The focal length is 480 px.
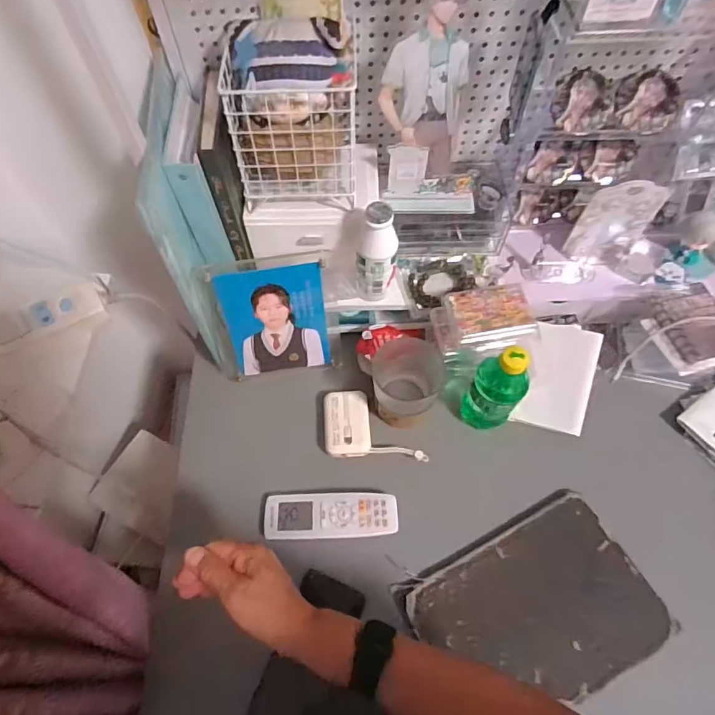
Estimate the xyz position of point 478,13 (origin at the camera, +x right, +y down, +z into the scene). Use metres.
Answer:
(0.129, -0.371, 0.531)

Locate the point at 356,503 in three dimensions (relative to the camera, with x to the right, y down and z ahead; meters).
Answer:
(-0.003, 0.178, 0.587)

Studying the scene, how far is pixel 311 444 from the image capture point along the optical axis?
66.5 centimetres

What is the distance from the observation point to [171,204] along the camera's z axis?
0.509 metres

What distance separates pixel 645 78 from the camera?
58.5 cm

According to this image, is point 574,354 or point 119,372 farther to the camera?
point 119,372

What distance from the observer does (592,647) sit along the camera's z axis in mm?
548

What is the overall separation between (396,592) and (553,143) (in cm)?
59.9

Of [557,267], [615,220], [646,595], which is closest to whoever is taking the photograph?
[646,595]

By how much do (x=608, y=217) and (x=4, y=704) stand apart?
0.776 meters

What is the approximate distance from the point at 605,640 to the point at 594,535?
0.360 feet

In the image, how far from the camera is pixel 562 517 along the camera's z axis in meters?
0.600

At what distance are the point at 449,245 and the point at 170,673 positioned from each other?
930mm

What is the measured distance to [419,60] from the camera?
1.672 feet

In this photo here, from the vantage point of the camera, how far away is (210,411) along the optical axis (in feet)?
2.130

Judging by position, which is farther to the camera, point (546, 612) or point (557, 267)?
point (557, 267)

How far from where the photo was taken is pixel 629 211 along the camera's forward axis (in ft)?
2.068

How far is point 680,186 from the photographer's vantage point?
27.49 inches

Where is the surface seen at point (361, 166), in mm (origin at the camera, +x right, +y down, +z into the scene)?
(3, -245, 621)

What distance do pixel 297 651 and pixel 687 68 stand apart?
751 mm

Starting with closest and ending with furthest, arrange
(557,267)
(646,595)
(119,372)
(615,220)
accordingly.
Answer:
(646,595)
(615,220)
(557,267)
(119,372)

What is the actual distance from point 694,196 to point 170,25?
0.731 meters

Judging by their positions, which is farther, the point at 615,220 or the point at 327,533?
the point at 615,220
